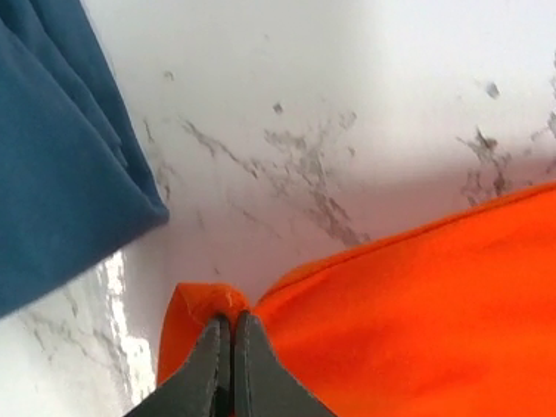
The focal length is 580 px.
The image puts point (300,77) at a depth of 8.1 inches.
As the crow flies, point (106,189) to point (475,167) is 5.4 inches.
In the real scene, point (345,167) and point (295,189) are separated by 0.8 inches, point to point.
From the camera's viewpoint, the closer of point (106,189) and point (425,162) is point (106,189).
